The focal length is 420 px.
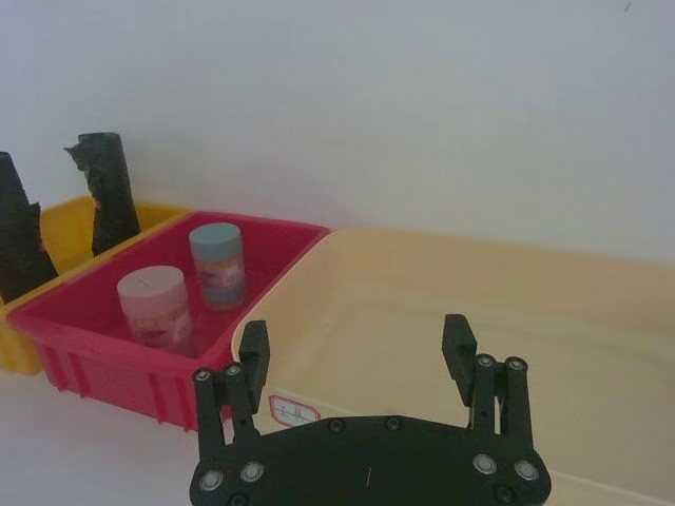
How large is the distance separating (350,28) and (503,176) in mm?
187

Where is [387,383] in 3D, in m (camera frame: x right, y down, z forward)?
(0.039, 0.107, 0.339)

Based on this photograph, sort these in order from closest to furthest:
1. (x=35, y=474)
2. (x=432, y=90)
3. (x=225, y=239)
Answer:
(x=35, y=474) → (x=432, y=90) → (x=225, y=239)

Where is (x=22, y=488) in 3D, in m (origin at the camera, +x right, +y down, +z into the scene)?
(-0.202, 0.151, 0.263)

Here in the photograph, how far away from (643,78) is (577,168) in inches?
2.99

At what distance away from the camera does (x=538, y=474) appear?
0.330ft

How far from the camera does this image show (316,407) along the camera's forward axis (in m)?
0.215

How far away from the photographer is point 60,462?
0.277 metres

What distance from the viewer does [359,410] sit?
1.037ft

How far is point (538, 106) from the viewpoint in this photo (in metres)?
0.335

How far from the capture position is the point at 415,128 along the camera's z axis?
0.378m

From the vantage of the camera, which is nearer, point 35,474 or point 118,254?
point 35,474

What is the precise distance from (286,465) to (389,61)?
0.341m

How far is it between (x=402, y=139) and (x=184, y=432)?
0.305 m

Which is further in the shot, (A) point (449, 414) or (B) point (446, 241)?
(B) point (446, 241)

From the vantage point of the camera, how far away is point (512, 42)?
32.0 cm

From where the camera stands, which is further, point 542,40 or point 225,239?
point 225,239

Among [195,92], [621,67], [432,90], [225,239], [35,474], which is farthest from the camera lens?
[195,92]

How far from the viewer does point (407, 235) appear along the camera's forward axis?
0.411m

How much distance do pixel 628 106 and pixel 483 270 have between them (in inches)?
6.87

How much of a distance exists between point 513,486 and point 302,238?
1.206 ft

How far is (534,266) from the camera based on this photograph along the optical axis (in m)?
0.381

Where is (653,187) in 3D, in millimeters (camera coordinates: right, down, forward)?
(253, -53, 331)
